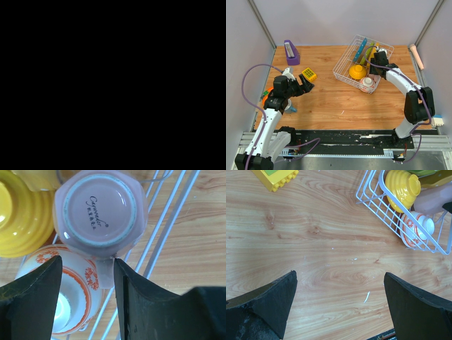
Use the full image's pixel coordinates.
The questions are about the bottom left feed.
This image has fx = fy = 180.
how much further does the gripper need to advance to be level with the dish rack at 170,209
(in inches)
Something like 4.3 in.

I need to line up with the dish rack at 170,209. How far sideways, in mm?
Estimate: 110 mm to the right.

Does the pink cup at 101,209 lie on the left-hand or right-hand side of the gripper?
Right, as far as I can tell.

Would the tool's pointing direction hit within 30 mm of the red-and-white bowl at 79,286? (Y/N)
N

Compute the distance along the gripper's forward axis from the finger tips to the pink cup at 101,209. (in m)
Close to 0.006 m.

